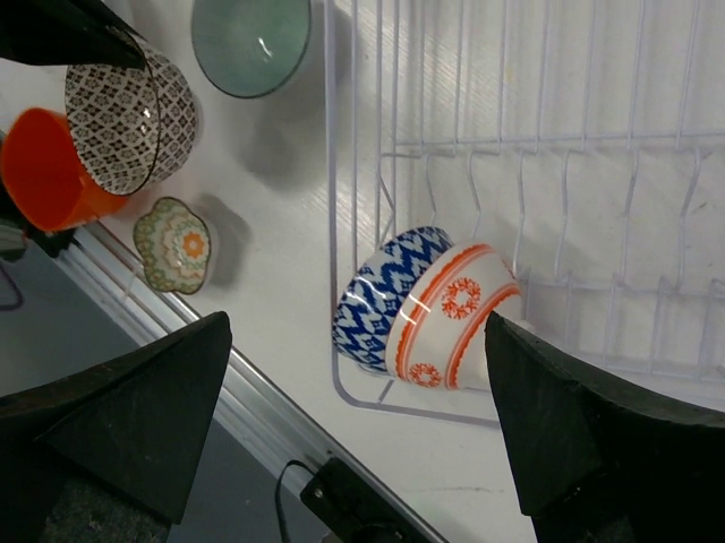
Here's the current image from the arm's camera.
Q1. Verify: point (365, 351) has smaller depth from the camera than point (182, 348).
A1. No

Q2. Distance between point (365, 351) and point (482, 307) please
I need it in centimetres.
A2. About 8.1 cm.

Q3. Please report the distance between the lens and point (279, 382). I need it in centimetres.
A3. 47.6 cm.

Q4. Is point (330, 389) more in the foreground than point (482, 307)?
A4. No

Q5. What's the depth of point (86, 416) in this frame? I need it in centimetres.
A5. Estimated at 7.6 cm.

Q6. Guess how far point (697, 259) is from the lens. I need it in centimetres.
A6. Roughly 32.5 cm.

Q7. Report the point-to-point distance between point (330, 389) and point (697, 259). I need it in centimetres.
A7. Straight line: 33.7 cm.

